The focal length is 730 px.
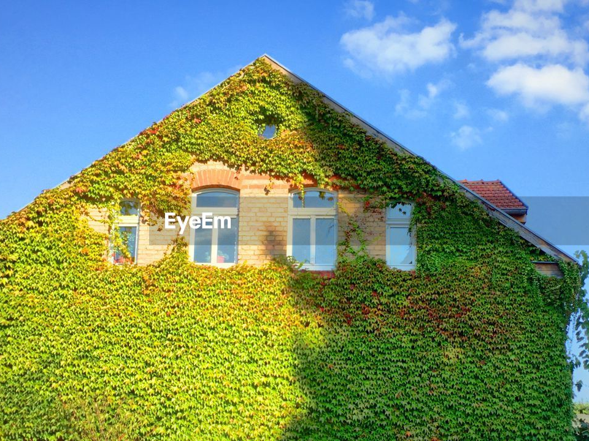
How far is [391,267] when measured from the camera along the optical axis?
51.4 ft

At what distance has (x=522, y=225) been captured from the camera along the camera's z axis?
15.4m

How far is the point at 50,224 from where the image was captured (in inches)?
617

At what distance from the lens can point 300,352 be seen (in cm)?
1473

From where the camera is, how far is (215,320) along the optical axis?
15.0 meters

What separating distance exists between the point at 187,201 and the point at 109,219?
1780 millimetres

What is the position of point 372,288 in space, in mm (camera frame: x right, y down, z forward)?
(1603, 1415, 15181)

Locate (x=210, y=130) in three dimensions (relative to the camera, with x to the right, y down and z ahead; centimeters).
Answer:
(-193, -207, 1660)

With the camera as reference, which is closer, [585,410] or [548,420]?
[548,420]

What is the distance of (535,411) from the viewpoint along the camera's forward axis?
14.4 meters

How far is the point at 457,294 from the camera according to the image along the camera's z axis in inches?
592

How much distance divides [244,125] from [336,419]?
6.82 metres

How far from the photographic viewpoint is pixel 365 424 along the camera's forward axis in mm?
14368

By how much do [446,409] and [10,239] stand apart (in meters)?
9.70

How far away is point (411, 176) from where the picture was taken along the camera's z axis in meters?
16.1

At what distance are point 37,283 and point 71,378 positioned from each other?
218 cm

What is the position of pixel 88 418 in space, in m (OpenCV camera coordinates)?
(-4.11, 3.96, 14.43)

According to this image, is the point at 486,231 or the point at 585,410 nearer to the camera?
the point at 486,231

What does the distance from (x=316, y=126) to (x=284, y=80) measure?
1392 mm

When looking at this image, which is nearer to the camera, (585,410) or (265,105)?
(265,105)

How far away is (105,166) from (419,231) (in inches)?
277
